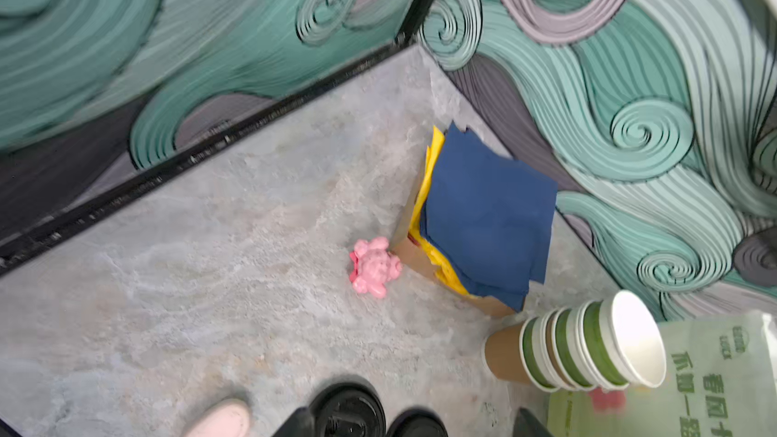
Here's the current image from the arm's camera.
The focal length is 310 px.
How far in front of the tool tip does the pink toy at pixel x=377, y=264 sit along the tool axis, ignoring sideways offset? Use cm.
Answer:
26.6 cm
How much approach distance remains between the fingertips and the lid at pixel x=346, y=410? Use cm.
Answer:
15.5 cm
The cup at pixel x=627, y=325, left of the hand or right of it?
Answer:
right
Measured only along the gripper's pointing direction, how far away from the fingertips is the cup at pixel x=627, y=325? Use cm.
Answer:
17.9 cm
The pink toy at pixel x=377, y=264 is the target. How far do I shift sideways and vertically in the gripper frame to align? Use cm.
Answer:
left 3.8 cm / down 10.1 cm
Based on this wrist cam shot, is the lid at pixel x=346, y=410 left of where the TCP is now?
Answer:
yes
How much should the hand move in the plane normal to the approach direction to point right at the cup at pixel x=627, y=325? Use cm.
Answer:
right 22.0 cm / down 11.9 cm
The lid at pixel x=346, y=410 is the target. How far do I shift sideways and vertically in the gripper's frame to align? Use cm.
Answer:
left 6.5 cm / down 20.0 cm
